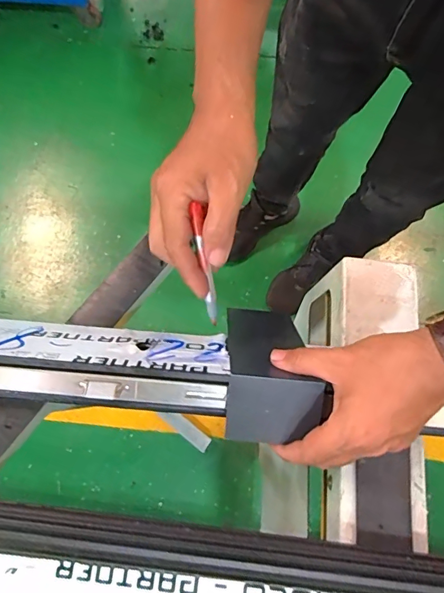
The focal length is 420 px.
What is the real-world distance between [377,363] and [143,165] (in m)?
1.141

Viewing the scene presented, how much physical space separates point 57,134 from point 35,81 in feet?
0.730

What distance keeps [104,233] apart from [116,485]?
0.690 m

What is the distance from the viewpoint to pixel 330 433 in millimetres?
336

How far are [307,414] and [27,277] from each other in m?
1.076

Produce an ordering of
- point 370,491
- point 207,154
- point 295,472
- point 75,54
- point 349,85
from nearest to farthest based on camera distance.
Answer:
point 207,154 → point 370,491 → point 349,85 → point 295,472 → point 75,54

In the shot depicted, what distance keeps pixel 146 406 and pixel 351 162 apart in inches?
44.09

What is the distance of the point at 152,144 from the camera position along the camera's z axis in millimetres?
1317

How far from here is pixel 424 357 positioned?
311 millimetres

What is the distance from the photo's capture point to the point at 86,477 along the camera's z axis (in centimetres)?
113.8

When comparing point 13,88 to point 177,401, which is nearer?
point 177,401

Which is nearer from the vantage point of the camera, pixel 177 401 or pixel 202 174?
pixel 202 174

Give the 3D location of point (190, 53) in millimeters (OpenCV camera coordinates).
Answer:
(-110, -838, 1383)

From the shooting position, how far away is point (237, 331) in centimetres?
119.0

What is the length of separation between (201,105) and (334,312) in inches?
11.31

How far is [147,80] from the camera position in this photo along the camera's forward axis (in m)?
1.344

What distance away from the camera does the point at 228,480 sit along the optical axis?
114.3 centimetres

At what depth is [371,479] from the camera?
434mm

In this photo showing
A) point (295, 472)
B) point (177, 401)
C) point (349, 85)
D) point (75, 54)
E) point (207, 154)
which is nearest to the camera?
point (207, 154)

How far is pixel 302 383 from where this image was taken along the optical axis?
36.7 centimetres

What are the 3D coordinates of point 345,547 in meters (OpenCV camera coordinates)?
(0.113, 0.231, 0.420)

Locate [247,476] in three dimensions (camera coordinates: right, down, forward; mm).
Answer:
(64, 461, 1143)
